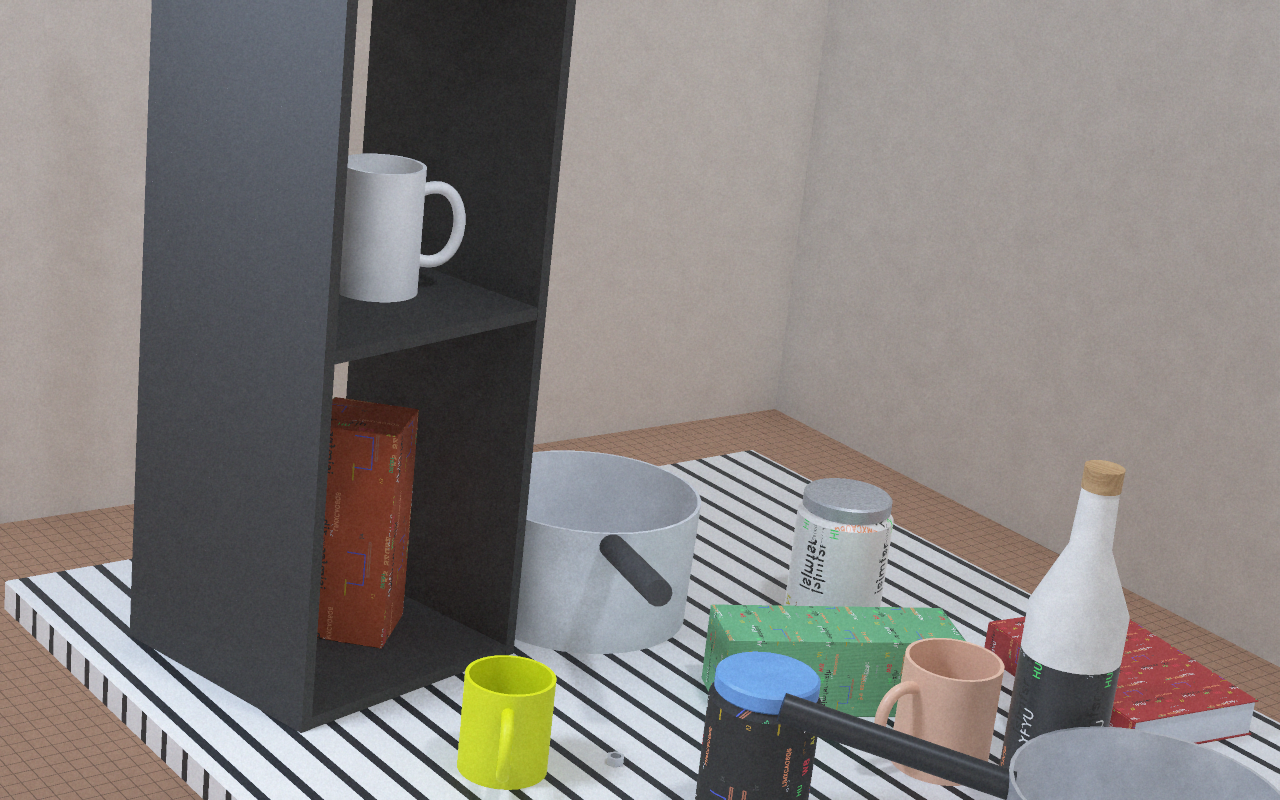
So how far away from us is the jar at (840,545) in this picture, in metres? 2.01
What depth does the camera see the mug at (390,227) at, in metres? 1.79
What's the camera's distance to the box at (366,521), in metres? 1.87
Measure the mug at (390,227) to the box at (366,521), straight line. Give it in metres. 0.25
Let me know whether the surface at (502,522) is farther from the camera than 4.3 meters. no
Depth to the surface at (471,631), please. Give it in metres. 1.96
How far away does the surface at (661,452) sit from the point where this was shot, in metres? 5.17
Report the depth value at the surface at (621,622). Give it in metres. 1.96
